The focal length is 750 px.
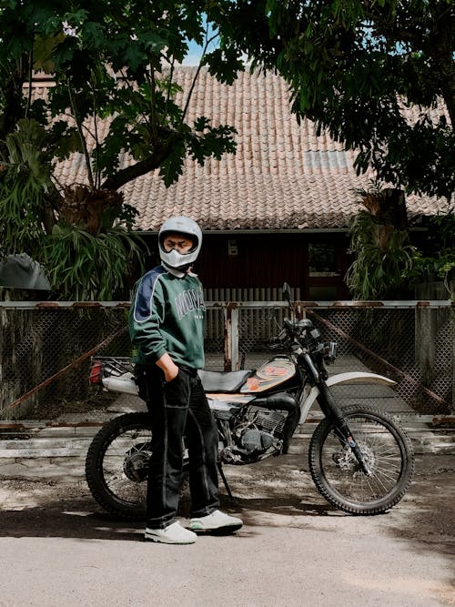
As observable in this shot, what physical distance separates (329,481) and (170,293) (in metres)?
1.99

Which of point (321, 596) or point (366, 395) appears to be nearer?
point (321, 596)

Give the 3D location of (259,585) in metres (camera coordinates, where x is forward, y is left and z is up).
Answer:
(3.79, -0.16, -1.42)

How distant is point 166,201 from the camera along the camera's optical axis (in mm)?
17047

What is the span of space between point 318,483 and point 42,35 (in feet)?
15.3

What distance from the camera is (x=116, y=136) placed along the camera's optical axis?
10.4 meters

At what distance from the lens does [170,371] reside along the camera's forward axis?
14.6 feet

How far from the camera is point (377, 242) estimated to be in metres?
11.7

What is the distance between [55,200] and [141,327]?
536 cm

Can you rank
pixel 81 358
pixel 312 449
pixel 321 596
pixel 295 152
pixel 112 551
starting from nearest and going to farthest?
pixel 321 596 < pixel 112 551 < pixel 312 449 < pixel 81 358 < pixel 295 152

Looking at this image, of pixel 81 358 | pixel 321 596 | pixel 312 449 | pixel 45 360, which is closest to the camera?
pixel 321 596

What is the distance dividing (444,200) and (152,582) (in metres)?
13.6

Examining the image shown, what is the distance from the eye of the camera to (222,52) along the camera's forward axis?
971 centimetres

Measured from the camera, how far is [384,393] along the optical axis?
8.83m

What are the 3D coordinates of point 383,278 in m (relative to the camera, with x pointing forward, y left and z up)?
(11.38, -2.37, 0.39)

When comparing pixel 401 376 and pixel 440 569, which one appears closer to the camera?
pixel 440 569

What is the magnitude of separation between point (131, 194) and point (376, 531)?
1375cm

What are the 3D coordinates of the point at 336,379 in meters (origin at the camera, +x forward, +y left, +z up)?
(5.29, -0.77, -0.53)

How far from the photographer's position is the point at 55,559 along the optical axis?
4.21 meters

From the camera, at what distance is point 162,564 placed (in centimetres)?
409

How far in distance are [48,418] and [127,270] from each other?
228 cm

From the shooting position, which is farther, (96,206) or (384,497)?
(96,206)

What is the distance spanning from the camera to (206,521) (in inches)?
183
